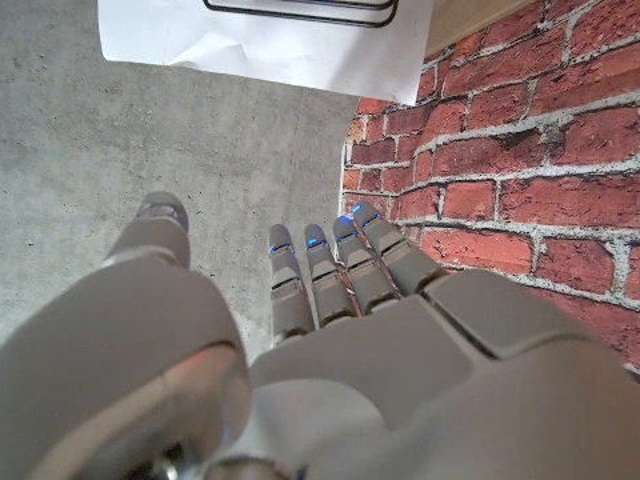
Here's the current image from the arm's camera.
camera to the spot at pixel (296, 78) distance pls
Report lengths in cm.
25.9 centimetres
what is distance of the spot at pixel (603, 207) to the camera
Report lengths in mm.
330 millimetres
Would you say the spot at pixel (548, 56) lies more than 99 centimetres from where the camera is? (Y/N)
N
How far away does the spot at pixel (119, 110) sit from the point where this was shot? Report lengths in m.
0.675 metres
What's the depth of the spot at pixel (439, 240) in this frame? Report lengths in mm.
528 millimetres
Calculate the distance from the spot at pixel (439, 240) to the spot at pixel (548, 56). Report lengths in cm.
28.8 centimetres
